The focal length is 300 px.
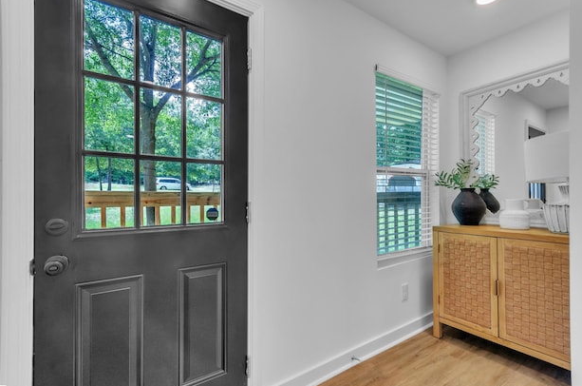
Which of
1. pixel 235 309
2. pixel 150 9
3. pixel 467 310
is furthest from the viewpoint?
pixel 467 310

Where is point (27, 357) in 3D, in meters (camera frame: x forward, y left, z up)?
(1.04, 0.93, -0.58)

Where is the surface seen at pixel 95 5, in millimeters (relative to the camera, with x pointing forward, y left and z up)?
(1173, 783, 750)

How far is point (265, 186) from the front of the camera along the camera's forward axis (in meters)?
1.62

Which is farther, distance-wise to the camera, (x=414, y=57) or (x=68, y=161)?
(x=414, y=57)

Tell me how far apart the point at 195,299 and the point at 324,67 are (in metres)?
1.56

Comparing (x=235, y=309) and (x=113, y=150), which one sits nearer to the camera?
(x=113, y=150)

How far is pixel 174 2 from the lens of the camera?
4.41 ft

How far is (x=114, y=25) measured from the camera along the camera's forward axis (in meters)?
1.22

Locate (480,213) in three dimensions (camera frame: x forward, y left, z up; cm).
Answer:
(245, -155, -17)

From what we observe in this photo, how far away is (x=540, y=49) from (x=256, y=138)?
2370mm

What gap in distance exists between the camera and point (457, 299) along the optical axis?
234cm

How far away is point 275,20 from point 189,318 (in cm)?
163

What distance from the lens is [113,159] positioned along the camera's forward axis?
122 cm

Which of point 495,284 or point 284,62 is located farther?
point 495,284

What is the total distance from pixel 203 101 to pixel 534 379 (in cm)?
258

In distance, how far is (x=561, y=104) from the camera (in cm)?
227

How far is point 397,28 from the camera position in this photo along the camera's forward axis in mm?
2390

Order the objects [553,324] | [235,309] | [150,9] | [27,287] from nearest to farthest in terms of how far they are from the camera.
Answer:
1. [27,287]
2. [150,9]
3. [235,309]
4. [553,324]

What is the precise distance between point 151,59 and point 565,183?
8.69 ft

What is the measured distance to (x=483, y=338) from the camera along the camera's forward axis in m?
2.41

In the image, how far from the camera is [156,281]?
4.30ft

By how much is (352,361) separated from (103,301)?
1617 mm
